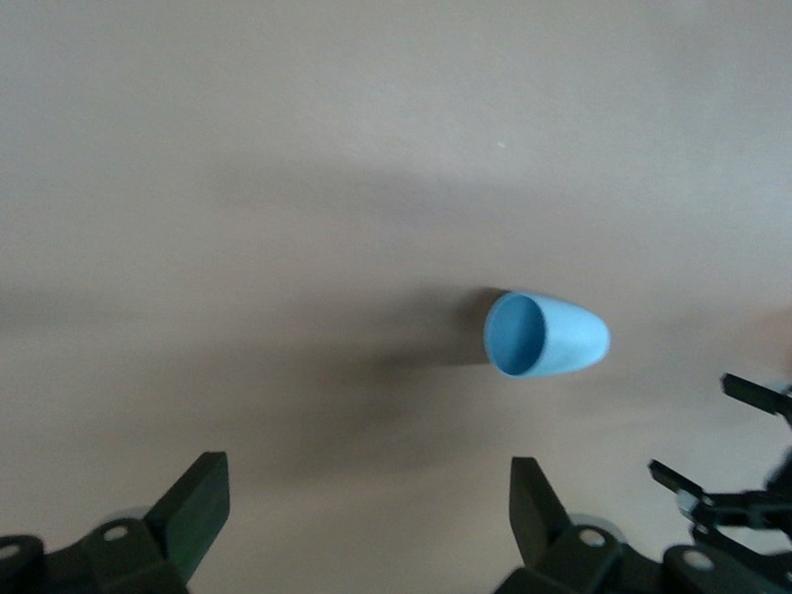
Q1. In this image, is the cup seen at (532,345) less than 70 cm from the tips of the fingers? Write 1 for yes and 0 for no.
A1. 1

